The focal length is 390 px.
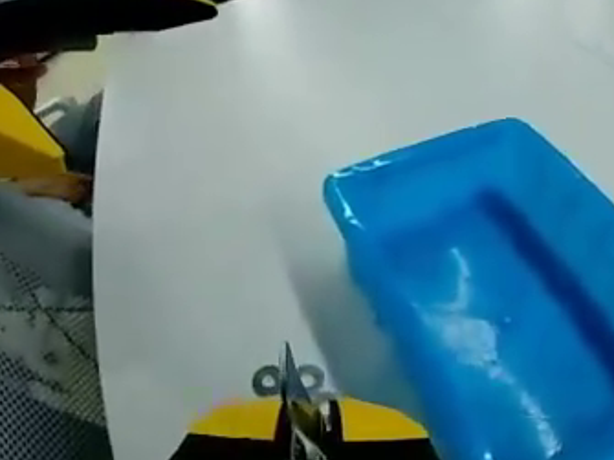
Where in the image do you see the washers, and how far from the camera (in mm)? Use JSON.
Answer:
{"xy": [268, 380], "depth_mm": 169}

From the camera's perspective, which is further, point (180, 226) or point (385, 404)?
point (180, 226)

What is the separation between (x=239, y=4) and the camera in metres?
0.568

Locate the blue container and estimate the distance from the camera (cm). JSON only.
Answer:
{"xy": [521, 312], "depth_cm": 16.7}

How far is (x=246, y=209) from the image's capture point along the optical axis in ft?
0.799

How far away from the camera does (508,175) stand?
19.9cm

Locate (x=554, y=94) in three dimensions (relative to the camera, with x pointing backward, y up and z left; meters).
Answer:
(-0.286, 0.121, -0.228)

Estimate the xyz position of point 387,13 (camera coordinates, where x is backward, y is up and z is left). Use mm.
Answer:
(-444, 283, -107)

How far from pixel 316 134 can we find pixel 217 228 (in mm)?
106

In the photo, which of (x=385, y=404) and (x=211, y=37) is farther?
(x=211, y=37)

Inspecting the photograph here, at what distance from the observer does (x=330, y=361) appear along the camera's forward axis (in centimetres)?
17.2

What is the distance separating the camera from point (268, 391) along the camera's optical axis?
0.165m

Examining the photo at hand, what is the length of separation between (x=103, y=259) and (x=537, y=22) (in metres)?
0.563

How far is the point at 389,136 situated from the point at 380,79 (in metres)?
0.087

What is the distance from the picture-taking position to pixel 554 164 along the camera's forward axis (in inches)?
6.45

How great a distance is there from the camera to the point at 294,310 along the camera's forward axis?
192mm

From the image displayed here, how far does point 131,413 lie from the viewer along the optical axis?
0.163 m

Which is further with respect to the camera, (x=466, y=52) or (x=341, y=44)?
(x=341, y=44)

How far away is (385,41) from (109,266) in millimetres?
355
